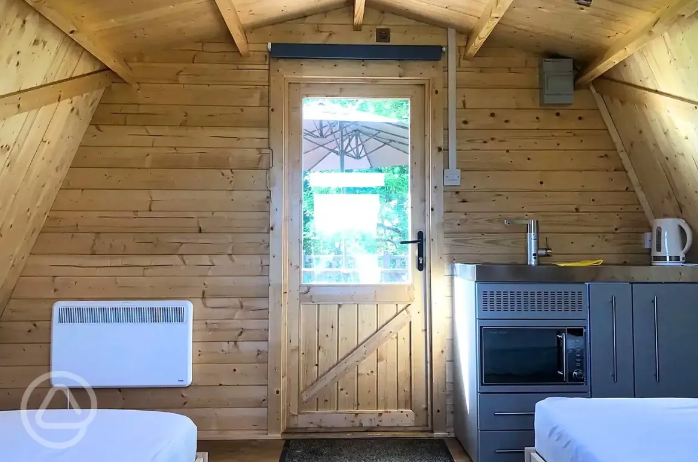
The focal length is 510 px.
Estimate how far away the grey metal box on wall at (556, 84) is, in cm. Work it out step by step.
Edges: (556, 57), (556, 105)
Real size ≈ 26.1 cm
Apparent size = 105 − 57 = 48 px
Depth = focal length × real size ÷ apparent size = 510 × 26.1 ÷ 48 = 277.3 cm
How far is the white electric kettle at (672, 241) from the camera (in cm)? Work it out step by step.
Edges: (671, 217), (671, 265)
Real size ≈ 24.3 cm
Apparent size = 265 − 217 = 48 px
Depth = focal length × real size ÷ apparent size = 510 × 24.3 ÷ 48 = 258.2 cm
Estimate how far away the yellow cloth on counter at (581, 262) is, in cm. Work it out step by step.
Edges: (555, 265), (603, 261)
Real size ≈ 25.3 cm
Apparent size = √((603 − 555)² + (265 − 261)²) = 48 px
Depth = focal length × real size ÷ apparent size = 510 × 25.3 ÷ 48 = 268.8 cm
